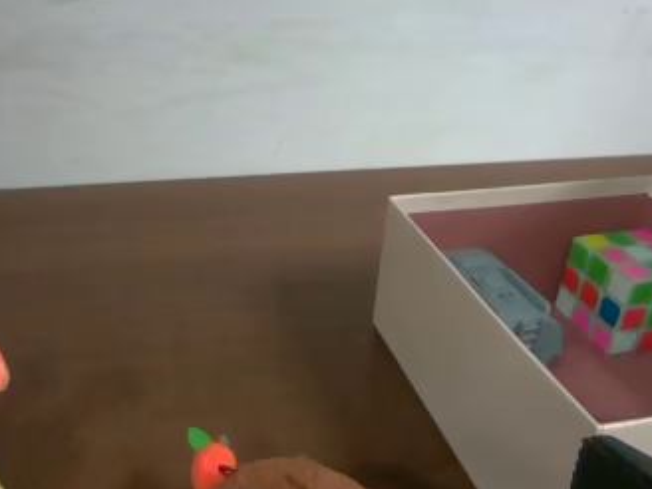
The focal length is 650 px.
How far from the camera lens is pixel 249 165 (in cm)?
63.4

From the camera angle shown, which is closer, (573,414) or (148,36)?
(573,414)

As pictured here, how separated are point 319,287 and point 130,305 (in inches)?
5.27

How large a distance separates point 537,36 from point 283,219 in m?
0.319

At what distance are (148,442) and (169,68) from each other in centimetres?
35.8

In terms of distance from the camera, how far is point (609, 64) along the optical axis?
0.689 metres

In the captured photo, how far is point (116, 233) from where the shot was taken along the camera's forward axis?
0.518 metres

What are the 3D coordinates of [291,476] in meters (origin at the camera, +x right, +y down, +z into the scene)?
(-0.012, 0.075, 0.207)

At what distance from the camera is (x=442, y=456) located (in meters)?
0.336

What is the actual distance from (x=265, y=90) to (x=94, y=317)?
0.283 metres

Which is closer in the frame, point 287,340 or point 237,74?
point 287,340

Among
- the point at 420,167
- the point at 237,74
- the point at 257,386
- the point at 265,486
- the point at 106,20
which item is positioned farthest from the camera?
the point at 420,167

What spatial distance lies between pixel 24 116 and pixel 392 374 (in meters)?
0.397

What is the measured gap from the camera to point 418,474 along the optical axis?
0.324 metres

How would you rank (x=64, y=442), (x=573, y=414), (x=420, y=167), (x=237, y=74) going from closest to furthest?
(x=573, y=414)
(x=64, y=442)
(x=237, y=74)
(x=420, y=167)

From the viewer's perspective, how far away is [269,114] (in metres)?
0.614

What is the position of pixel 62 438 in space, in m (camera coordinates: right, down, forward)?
(-0.137, 0.101, 0.324)

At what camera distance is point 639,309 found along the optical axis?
0.402m

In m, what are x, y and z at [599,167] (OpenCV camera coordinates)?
(0.291, -0.082, 0.717)

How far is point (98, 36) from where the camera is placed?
21.23 inches

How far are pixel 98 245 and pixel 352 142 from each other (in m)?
0.276

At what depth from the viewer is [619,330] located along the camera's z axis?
408mm

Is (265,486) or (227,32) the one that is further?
(227,32)
